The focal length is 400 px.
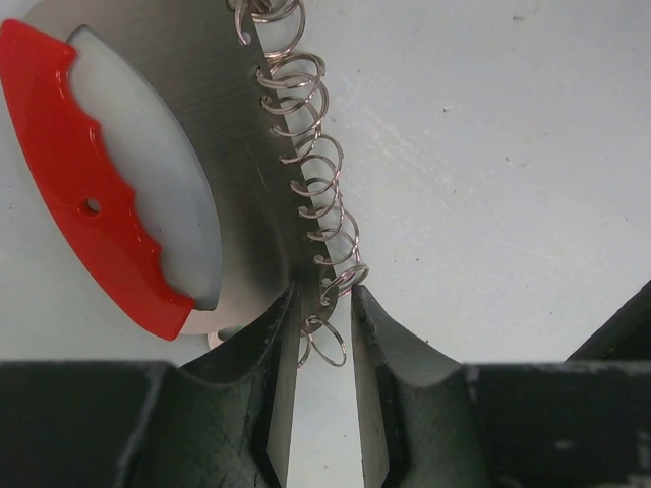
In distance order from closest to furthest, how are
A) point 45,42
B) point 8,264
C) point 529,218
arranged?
point 45,42
point 8,264
point 529,218

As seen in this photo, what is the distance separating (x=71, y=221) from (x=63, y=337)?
4.8cm

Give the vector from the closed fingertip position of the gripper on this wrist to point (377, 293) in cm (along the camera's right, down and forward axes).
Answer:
(2.3, 0.2, 1.9)

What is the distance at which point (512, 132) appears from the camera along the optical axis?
15.4 cm

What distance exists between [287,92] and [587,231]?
14.1 centimetres

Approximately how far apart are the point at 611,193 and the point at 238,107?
0.16m

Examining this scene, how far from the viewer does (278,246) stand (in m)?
0.15

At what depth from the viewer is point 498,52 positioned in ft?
0.47

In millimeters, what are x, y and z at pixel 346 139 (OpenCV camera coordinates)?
(6, -40, 146)

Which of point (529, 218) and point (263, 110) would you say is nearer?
point (263, 110)

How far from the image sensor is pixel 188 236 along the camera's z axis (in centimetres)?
15.0

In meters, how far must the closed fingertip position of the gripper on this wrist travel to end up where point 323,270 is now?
0.01

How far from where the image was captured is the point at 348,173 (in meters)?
0.15

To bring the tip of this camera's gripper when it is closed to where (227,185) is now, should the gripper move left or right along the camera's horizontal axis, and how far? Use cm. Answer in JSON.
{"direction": "left", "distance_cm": 3.5}

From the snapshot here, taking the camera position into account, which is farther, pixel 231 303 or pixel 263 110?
pixel 231 303

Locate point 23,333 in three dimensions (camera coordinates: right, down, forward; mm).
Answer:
(-118, 33, 152)

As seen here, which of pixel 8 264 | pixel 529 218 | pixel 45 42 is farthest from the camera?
pixel 529 218

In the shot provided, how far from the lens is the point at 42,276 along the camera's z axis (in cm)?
14.6

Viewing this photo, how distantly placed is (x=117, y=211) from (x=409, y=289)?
0.12 meters

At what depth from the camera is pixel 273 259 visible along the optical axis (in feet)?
0.51

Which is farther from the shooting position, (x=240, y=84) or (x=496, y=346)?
(x=496, y=346)

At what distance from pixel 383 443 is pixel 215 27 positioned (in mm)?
130

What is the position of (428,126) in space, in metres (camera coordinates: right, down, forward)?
(0.037, -0.045, 0.149)

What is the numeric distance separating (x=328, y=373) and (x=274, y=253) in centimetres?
6.2

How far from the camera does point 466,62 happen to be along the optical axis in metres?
0.14

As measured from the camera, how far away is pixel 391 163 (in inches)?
5.96

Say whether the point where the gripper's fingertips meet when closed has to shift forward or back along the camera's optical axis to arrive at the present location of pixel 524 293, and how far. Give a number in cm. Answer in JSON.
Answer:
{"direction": "forward", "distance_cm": 2.9}
